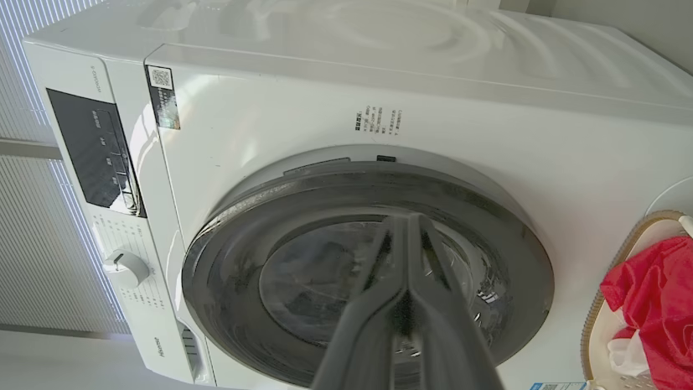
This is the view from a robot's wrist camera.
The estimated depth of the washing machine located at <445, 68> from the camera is 0.450 metres.
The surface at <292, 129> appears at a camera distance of 0.441 metres.
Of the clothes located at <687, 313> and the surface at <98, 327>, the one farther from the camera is the surface at <98, 327>.
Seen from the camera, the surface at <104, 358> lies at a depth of 2.053 metres.
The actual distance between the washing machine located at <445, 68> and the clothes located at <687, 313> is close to 0.360 metres.
